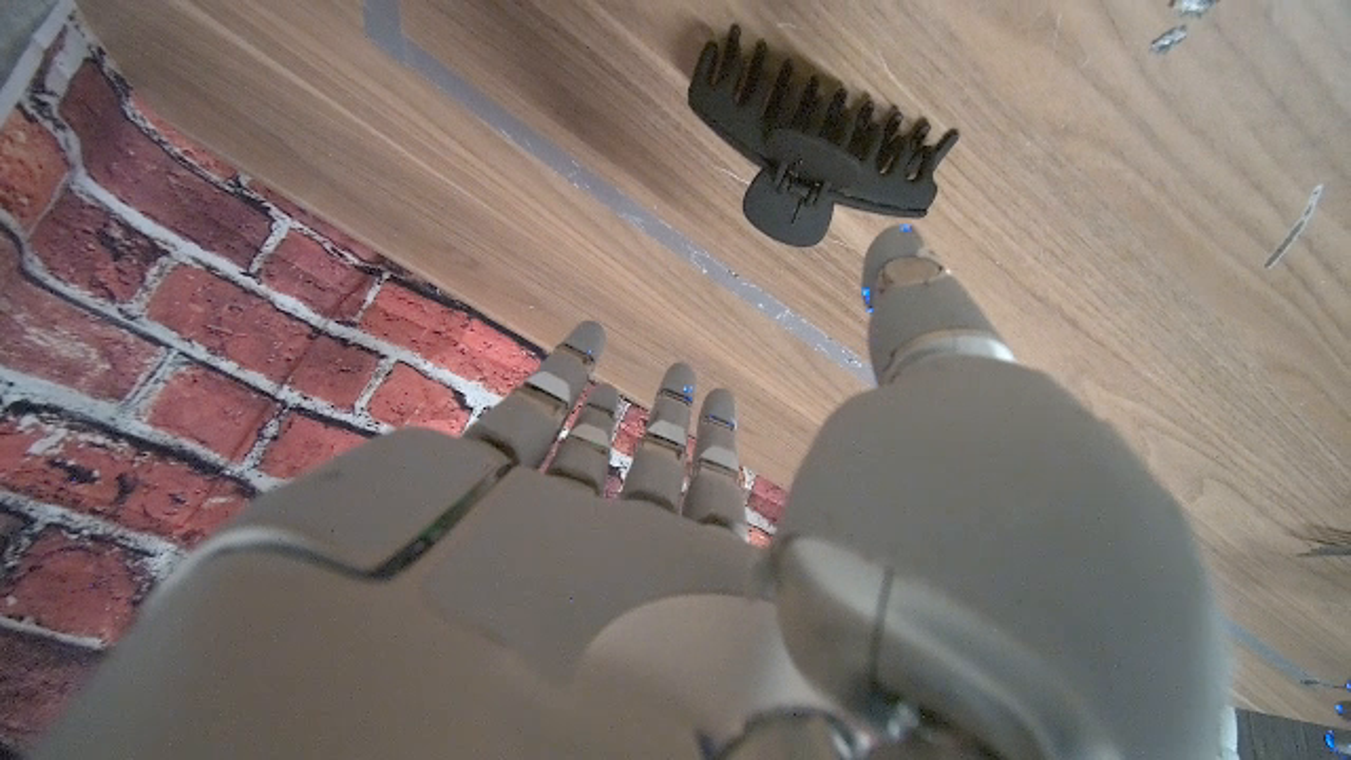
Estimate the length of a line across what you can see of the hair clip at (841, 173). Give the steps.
Physical span ≈ 10.7 cm
Opposite edges: (689, 101), (926, 213)
Span in the image = √((926 − 689)² + (213 − 101)²) = 262 px
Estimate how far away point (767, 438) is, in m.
0.502
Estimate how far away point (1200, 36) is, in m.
0.149
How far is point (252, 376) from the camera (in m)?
0.434
